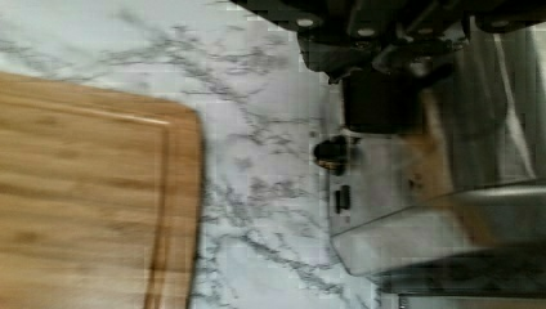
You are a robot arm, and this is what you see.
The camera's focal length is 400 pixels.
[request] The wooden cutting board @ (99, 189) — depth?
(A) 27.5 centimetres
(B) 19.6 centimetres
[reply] A
